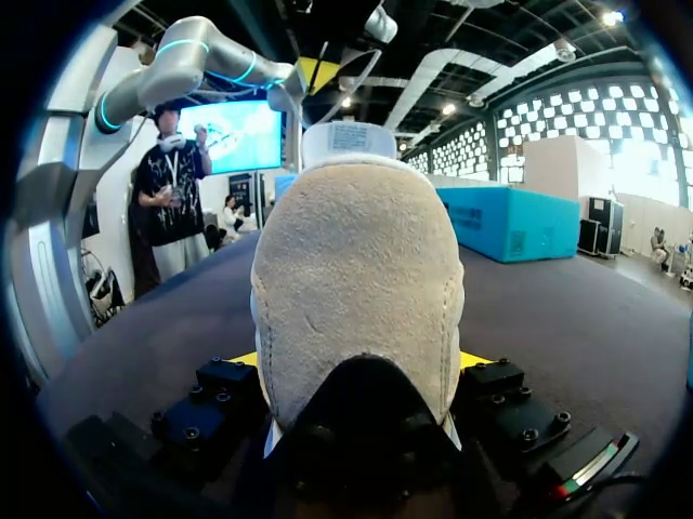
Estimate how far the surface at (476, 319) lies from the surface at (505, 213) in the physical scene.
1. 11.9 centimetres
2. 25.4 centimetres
2
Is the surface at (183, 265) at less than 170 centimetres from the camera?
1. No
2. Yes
2
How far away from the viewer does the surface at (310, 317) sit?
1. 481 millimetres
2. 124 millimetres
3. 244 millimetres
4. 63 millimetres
4
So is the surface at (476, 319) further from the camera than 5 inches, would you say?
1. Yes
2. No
1
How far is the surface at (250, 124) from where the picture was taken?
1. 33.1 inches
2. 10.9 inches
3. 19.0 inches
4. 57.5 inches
4
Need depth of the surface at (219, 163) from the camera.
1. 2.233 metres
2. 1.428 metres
2
